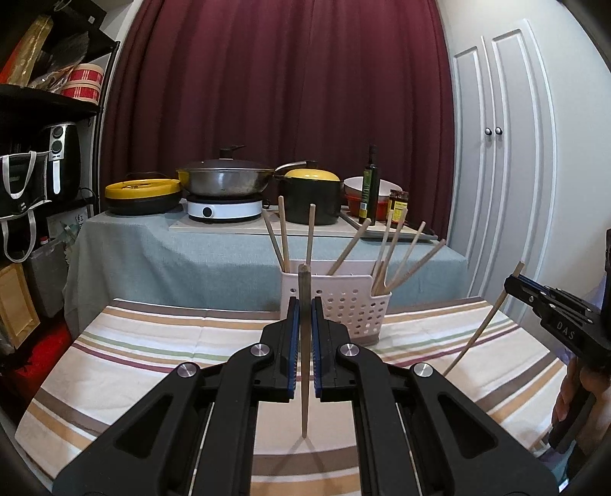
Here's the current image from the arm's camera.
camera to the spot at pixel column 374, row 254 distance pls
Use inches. 25.2 inches.
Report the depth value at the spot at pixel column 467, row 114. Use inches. 34.2 inches.
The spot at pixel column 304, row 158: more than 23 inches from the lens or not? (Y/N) Y.
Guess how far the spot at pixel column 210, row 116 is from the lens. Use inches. 35.6 inches.
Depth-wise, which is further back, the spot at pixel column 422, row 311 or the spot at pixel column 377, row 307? The spot at pixel column 422, row 311.
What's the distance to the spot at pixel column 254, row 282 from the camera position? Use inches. 22.8 inches.
